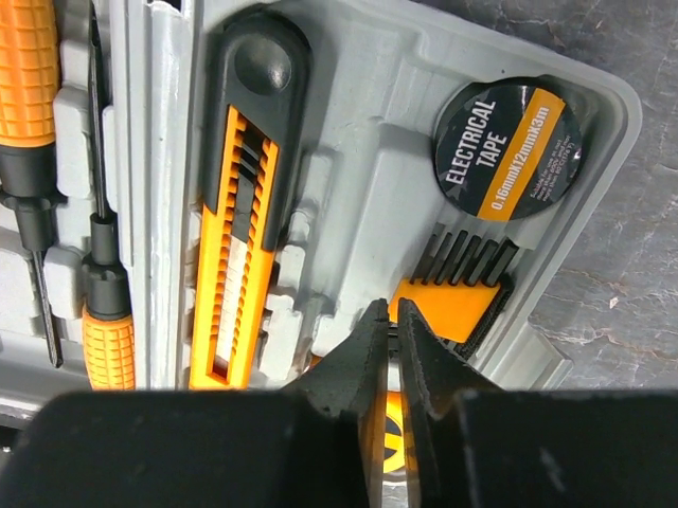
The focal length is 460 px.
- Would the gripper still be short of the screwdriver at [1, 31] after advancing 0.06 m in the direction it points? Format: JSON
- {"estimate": false}
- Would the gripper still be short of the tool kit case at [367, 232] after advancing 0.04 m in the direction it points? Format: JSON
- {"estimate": false}
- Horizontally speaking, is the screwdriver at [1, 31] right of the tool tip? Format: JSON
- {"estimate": false}
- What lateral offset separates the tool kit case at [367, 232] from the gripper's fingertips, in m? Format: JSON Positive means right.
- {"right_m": -0.009}
